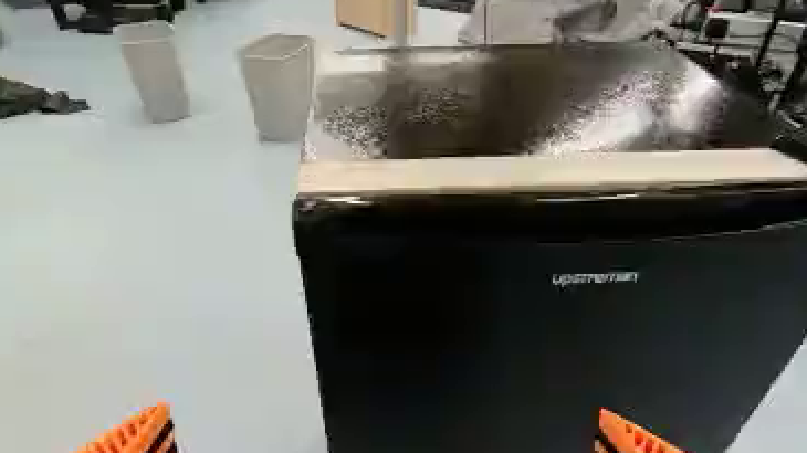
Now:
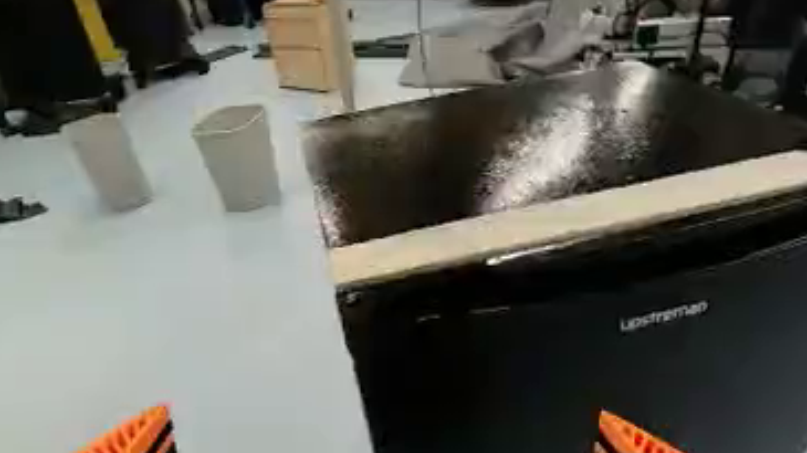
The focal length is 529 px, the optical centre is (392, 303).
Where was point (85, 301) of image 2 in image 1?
[110, 202]
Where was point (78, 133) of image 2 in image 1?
[130, 37]
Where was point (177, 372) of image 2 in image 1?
[184, 282]
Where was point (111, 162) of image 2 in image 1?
[157, 71]
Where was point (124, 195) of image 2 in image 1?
[165, 106]
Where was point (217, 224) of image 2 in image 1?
[250, 150]
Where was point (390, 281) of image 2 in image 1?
[345, 198]
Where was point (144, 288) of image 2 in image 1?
[168, 199]
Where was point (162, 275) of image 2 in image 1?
[187, 189]
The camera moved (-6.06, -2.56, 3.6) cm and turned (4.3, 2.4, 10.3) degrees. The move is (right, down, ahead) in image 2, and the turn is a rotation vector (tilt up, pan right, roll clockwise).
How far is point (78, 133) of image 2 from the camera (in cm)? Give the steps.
In image 1: (130, 37)
Lens distortion: small
Without the rotation = (130, 37) rotated by (-4.3, -2.4, -10.3) degrees = (71, 131)
Shift in x = 71 - 78 = -7 px, too small to triangulate
Depth by eye ~ 222.7 cm
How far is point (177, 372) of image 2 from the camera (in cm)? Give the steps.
In image 1: (184, 282)
Lens distortion: small
Without the rotation = (184, 282) rotated by (-4.3, -2.4, -10.3) degrees = (161, 362)
Shift in x = 161 - 177 = -16 px
Pixels from centre = 161 - 392 = -231 px
Depth = (focal length * move right - pixels from centre * move ahead) / shift = (529 * (-6.06) - (-231) * 3.6) / (-16) = (-3205.74 - (-831.6)) / (-16) = -2374.14 / (-16) = 148.4 cm
